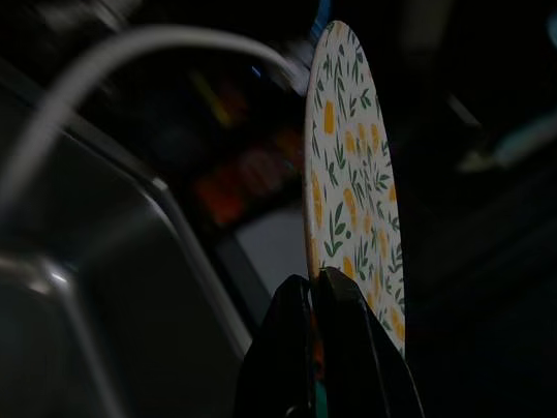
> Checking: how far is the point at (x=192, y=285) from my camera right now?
About 561 millimetres.
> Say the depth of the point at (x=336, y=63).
About 173 millimetres.
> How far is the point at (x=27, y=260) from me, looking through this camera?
About 525 millimetres.
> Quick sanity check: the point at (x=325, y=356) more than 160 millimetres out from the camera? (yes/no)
No.
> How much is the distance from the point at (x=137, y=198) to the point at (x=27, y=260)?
About 153 millimetres.
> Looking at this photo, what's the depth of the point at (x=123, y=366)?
About 541 millimetres.
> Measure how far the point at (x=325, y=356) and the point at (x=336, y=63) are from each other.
About 127 millimetres.
